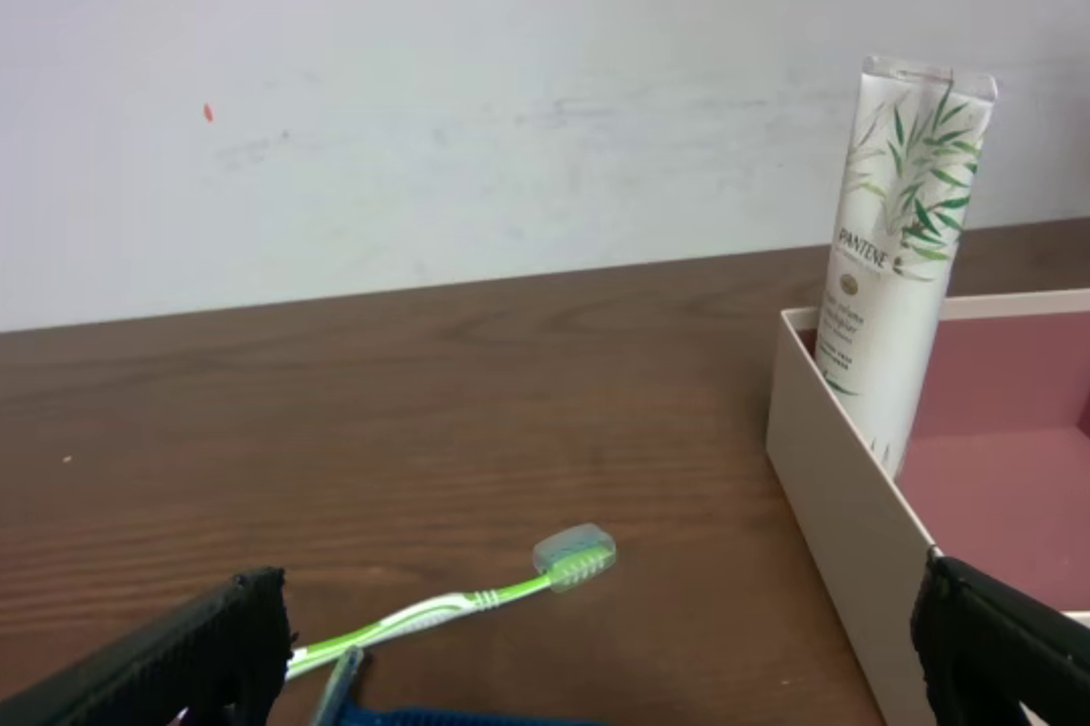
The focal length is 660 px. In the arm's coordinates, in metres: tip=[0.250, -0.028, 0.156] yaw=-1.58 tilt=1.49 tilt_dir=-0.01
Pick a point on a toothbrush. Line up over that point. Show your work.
Toothbrush: at (576, 553)
Going straight down, the gripper lands: below the picture
Gap right in the picture ≈ -0.009 m
Gap up in the picture ≈ 0.160 m
Picture right, in the arm's axes = (cos(yaw), sin(yaw)) = (cos(-1.58), sin(-1.58)) = (-0.009, -1.000)
Picture up, in the arm's axes = (-sin(yaw), cos(yaw)) = (1.000, -0.009)
Move = gap right × picture right + gap up × picture up = -0.009 × (-0.009, -1.000) + 0.160 × (1.000, -0.009) = (0.160, 0.008) m
New position = tip + move = (0.250, -0.028) + (0.160, 0.008) = (0.410, -0.020) m
Distance to move = √(0.160² + 0.008²) = 0.160 m
Lined up before the move (within 0.02 m)? 0.160 ≥ 0.02, so no
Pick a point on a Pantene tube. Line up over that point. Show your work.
Pantene tube: at (921, 101)
Going straight down, the gripper lands: below the picture
Gap right in the picture ≈ 0.127 m
Gap up in the picture ≈ 0.196 m
Picture right, in the arm's axes = (cos(yaw), sin(yaw)) = (cos(-1.58), sin(-1.58)) = (-0.009, -1.000)
Picture up, in the arm's axes = (-sin(yaw), cos(yaw)) = (1.000, -0.009)
Move = gap right × picture right + gap up × picture up = 0.127 × (-0.009, -1.000) + 0.196 × (1.000, -0.009) = (0.195, -0.129) m
New position = tip + move = (0.250, -0.028) + (0.195, -0.129) = (0.445, -0.157) m
Distance to move = √(0.195² + (-0.129)²) = 0.234 m
Lined up before the move (within 0.02 m)? 0.234 ≥ 0.02, so no
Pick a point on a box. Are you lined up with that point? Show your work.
Box: at (1060, 485)
Going straight down, the gripper lands: below the picture
Gap right in the picture ≈ 0.251 m
Gap up in the picture ≈ 0.203 m
Picture right, in the arm's axes = (cos(yaw), sin(yaw)) = (cos(-1.58), sin(-1.58)) = (-0.009, -1.000)
Picture up, in the arm's axes = (-sin(yaw), cos(yaw)) = (1.000, -0.009)
Move = gap right × picture right + gap up × picture up = 0.251 × (-0.009, -1.000) + 0.203 × (1.000, -0.009) = (0.201, -0.253) m
New position = tip + move = (0.250, -0.028) + (0.201, -0.253) = (0.451, -0.281) m
Distance to move = √(0.201² + (-0.253)²) = 0.323 m
Lined up (within 0.02 m)? 0.323 ≥ 0.02, so no
